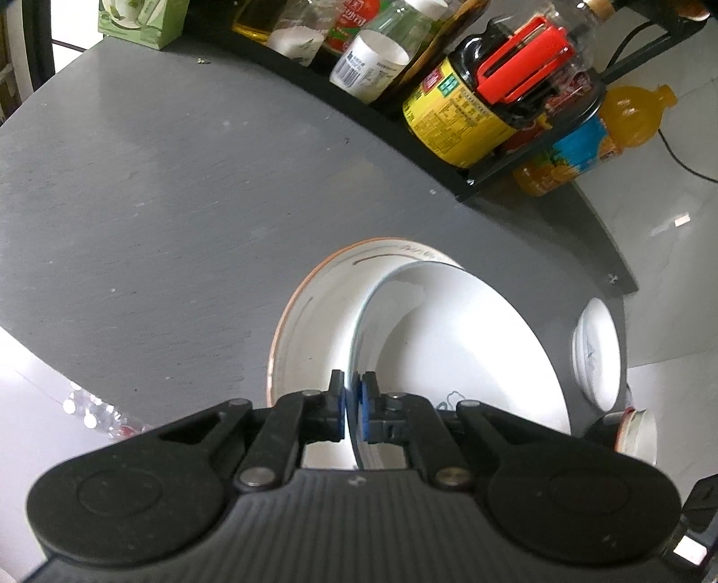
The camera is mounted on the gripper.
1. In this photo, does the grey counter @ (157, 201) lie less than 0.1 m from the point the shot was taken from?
no
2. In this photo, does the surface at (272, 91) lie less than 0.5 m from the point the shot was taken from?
yes
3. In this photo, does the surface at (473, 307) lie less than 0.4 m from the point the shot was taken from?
yes
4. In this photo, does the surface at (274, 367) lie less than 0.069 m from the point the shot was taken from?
no
